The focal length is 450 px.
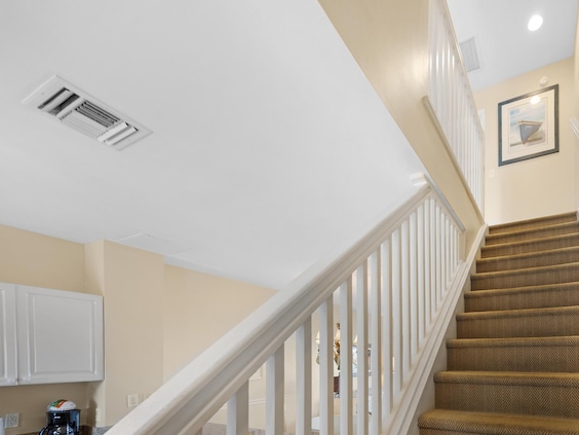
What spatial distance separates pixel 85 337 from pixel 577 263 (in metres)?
3.51

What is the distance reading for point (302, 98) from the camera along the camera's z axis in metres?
1.88

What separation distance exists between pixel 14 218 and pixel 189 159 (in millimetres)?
1777

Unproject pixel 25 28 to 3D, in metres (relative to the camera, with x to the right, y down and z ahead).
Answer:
(-0.97, -0.70, 1.68)

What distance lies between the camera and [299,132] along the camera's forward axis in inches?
84.0

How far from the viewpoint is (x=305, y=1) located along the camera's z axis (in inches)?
50.4

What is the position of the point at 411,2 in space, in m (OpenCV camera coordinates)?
(0.55, -0.96, 1.99)

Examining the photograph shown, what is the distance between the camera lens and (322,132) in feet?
6.83

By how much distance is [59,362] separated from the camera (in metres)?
3.39

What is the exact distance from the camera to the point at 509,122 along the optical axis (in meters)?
5.23

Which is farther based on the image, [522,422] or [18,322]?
[18,322]

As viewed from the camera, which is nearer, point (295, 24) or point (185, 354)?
point (295, 24)

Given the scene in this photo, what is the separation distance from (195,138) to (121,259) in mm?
2116

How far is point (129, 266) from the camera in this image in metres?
4.07

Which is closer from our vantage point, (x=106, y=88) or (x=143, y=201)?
(x=106, y=88)

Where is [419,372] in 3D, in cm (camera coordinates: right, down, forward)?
(54, 64, 184)

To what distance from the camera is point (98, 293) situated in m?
3.84

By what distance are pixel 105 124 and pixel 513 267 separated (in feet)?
9.01

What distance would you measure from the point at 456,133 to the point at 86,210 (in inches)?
105

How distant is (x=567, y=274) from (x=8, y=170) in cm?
337

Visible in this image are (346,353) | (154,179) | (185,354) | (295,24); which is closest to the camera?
(346,353)

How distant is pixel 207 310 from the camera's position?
537cm

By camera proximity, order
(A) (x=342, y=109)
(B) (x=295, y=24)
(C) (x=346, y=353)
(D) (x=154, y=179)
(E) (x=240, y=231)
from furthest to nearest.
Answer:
(E) (x=240, y=231) → (D) (x=154, y=179) → (A) (x=342, y=109) → (B) (x=295, y=24) → (C) (x=346, y=353)
